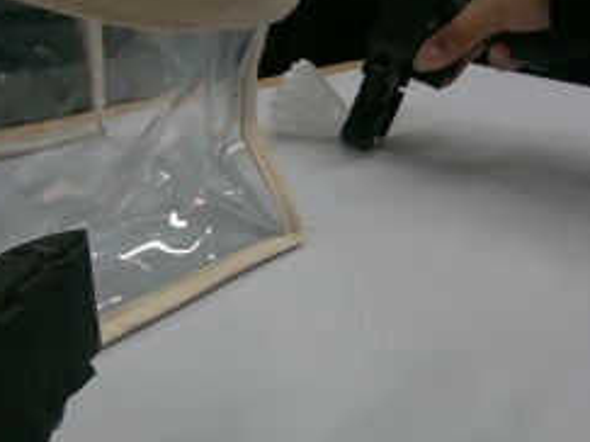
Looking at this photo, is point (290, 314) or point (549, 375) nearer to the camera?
point (549, 375)

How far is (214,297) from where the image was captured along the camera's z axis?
24.1cm

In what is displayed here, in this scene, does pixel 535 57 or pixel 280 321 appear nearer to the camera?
pixel 280 321

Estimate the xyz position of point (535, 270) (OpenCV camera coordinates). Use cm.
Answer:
(12.3, 2.6, 26.6)

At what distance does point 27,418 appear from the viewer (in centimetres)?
7.2

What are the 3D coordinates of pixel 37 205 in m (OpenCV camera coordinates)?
(-0.156, -0.009, 0.322)

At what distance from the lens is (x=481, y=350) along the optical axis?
214 mm

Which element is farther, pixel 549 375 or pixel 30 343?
pixel 549 375

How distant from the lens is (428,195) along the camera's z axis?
1.124 ft

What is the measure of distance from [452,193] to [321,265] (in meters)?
0.127

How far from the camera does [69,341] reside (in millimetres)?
83

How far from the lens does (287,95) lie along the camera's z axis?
0.423 metres

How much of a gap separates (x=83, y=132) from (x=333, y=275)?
270mm

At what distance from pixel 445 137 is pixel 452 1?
13.0 centimetres

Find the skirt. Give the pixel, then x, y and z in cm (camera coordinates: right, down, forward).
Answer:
[307, 98], at (1.0, -9.6, 41.5)

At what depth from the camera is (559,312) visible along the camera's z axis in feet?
0.780

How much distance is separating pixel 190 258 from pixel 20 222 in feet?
0.367

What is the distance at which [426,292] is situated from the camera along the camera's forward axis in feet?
0.816
